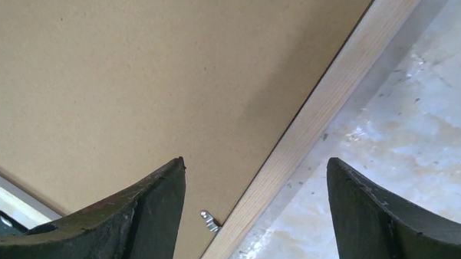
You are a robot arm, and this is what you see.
how much further does the gripper need to advance to be level with the small metal clip

12 millimeters

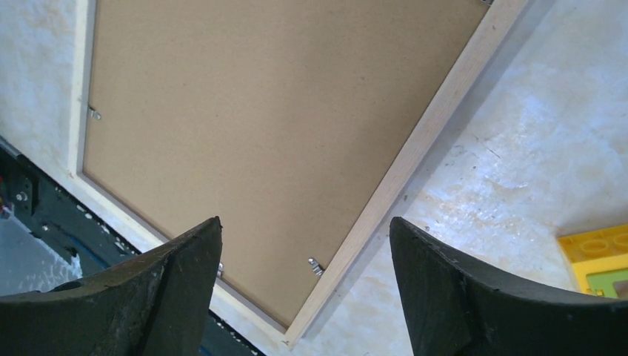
how much further does the gripper need to advance to be level with the small metal clip at pixel (312, 261)
(a) 74 millimeters
(b) 50 millimeters
(c) 22 millimeters
(d) 33 millimeters

(b) 50 millimeters

